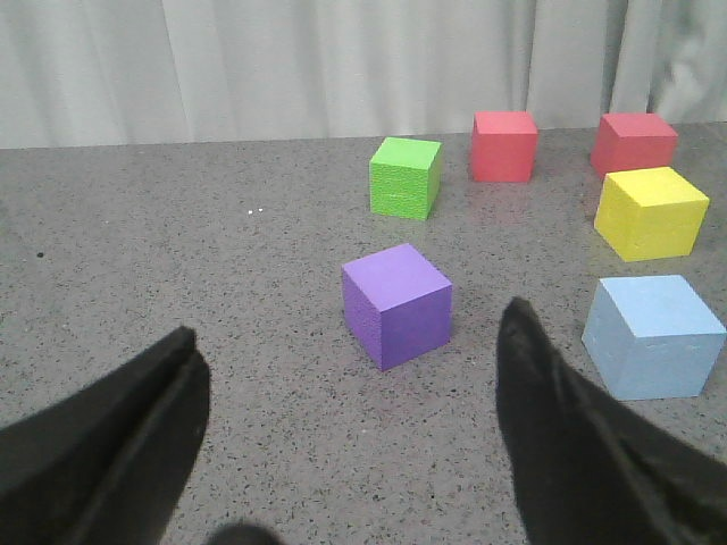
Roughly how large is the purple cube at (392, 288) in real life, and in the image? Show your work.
Physical size ≈ 8.2 cm
Edges: (377, 252), (420, 354)
Apparent size = √((420 − 377)² + (354 − 252)²) = 111 px
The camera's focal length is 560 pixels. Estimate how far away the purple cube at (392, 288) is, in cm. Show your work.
Depth = focal length × physical size ÷ apparent size = 560 × 8.2 ÷ 111 = 41.4 cm
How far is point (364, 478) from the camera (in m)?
0.340
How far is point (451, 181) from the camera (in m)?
0.636
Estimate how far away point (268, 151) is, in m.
0.716
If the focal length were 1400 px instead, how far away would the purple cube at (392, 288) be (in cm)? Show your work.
Depth = focal length × physical size ÷ apparent size = 1400 × 8.2 ÷ 111 = 103.4 cm
